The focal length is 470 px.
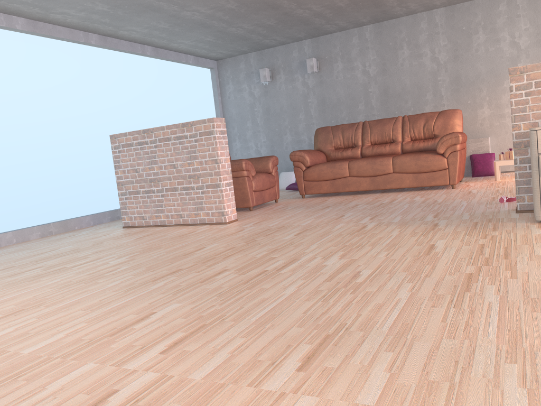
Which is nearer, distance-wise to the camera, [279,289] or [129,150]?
[279,289]

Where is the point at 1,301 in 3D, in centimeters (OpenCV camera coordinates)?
(-149, 54, 260)

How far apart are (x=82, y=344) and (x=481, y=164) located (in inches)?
241

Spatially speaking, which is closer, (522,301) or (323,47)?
(522,301)

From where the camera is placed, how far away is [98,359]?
1617 millimetres

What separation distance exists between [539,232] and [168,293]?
2162 mm

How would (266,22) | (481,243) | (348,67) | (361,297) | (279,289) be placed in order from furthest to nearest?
(348,67) > (266,22) > (481,243) > (279,289) > (361,297)

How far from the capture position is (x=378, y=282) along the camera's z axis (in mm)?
2140

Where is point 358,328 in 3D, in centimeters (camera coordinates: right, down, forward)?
(31, 44, 163)

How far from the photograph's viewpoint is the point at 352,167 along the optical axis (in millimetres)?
5963

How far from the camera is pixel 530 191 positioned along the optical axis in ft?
11.2

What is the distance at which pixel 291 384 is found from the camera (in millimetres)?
1292

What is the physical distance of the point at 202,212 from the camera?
15.7 feet

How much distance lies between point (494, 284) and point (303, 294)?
31.3 inches

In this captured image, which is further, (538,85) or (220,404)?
(538,85)

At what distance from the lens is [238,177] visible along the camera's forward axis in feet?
18.1

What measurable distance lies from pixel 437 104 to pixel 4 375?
6.75 metres

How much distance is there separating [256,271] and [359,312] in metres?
0.93

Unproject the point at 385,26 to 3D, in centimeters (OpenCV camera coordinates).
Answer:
(178, -272, 721)

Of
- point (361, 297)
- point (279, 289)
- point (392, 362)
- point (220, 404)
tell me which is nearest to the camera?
point (220, 404)

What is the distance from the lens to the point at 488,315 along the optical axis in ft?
5.29

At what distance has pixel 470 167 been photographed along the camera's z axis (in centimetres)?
679

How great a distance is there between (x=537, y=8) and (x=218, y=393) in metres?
6.98
